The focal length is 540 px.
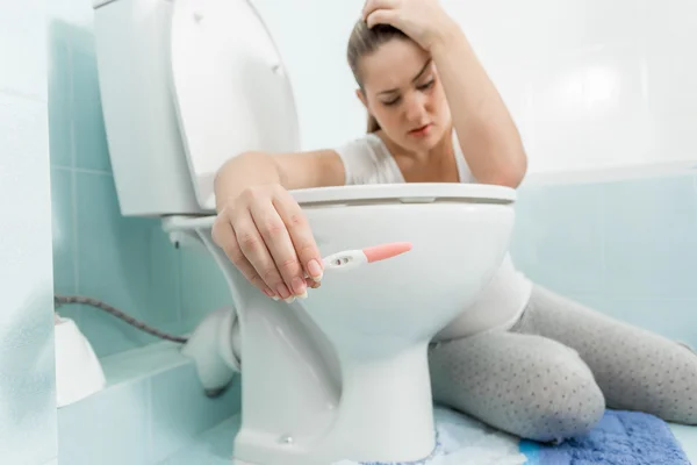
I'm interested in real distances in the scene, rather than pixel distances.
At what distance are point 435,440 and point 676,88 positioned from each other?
3.08 feet

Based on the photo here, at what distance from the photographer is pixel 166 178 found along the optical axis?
32.1 inches

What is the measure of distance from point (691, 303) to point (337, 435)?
2.76ft

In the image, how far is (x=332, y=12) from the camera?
1.38m

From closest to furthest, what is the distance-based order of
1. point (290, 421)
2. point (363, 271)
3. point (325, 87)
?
point (363, 271) → point (290, 421) → point (325, 87)

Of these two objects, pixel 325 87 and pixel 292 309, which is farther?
pixel 325 87

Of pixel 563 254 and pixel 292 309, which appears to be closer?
pixel 292 309

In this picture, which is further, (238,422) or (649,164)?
(649,164)

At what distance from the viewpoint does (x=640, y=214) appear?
114 cm

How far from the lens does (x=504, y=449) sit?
746 millimetres

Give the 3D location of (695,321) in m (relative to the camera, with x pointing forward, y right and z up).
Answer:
(1.11, 0.71, -0.18)

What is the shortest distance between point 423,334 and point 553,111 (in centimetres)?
81

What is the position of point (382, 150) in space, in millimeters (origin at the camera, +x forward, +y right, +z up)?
(925, 59, 141)

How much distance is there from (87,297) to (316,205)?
51cm

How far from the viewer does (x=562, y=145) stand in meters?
1.25

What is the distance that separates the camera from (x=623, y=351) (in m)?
0.85

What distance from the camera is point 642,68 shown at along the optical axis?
1193mm

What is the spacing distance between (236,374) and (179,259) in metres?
0.29

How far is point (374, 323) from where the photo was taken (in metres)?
0.63

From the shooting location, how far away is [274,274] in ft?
1.39

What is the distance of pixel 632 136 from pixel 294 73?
0.81 meters

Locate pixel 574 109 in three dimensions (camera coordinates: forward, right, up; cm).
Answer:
(124, 52, 28)

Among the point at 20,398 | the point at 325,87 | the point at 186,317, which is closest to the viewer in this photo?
the point at 20,398
